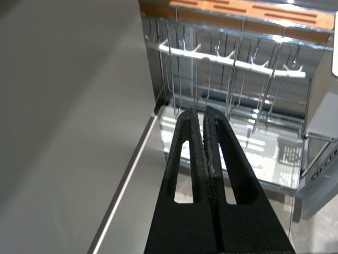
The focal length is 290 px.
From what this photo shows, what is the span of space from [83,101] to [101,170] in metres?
0.118

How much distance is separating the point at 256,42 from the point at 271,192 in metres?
0.550

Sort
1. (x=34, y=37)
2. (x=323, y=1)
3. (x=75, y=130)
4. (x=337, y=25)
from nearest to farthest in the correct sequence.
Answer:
(x=34, y=37) < (x=75, y=130) < (x=337, y=25) < (x=323, y=1)

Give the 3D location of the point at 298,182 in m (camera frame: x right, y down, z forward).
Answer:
(0.332, 0.143, 0.723)

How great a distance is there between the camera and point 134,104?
1.456ft

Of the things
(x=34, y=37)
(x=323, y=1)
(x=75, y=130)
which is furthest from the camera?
(x=323, y=1)

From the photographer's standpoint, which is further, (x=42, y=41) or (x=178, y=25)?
(x=178, y=25)

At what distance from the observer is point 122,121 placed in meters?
0.417

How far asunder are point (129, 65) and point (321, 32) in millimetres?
314

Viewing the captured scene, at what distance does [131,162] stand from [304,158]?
49.1 cm

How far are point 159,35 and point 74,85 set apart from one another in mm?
319

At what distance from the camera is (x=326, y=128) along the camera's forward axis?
49.2 centimetres

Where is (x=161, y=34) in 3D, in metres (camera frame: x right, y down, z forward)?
(-0.015, -0.180, 0.561)

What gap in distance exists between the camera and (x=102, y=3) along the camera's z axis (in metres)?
0.295

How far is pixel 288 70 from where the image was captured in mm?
515

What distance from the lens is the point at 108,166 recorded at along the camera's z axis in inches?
15.81

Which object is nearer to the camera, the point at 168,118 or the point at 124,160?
the point at 124,160

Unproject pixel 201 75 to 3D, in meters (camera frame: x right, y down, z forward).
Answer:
(0.091, -0.145, 0.820)

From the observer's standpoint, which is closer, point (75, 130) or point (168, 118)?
point (75, 130)

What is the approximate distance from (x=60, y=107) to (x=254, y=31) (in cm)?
37.3

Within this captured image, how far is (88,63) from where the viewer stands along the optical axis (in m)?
0.297

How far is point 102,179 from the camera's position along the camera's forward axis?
1.298ft

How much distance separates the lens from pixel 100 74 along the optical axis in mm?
326
